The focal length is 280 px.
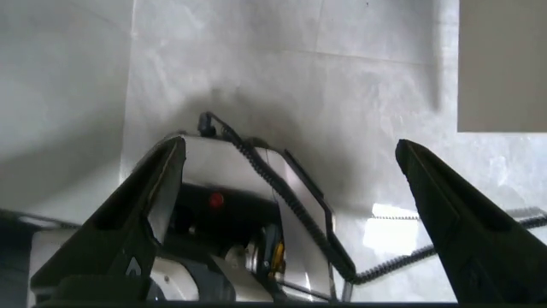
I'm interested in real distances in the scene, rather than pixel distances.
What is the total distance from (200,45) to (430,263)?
0.83 meters

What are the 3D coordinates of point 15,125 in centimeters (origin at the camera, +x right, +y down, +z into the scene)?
(-53.9, -5.9, 58.6)

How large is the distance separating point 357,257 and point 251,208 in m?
0.37

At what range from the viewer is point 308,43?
72.4 cm

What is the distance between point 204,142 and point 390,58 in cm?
48.8

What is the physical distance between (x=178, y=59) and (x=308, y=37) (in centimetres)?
37.8

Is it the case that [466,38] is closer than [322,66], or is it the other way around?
[466,38]

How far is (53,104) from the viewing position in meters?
0.65

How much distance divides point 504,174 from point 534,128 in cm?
36.6

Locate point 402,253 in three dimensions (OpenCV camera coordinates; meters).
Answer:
(0.326, 0.252, 0.699)

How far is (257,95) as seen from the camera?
767 mm

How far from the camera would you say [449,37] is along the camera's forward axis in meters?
0.65

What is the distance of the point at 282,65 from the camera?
2.443 feet

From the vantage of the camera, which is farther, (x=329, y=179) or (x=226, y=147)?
(x=329, y=179)

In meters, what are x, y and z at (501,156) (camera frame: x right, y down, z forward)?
(0.521, 0.008, 0.630)

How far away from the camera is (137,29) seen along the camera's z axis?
2.738 ft

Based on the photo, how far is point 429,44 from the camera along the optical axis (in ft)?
2.15

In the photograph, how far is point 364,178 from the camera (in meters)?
0.71

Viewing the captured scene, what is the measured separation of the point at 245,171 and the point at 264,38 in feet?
1.37

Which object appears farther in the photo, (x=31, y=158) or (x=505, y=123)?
(x=31, y=158)

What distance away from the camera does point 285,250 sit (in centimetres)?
53.0
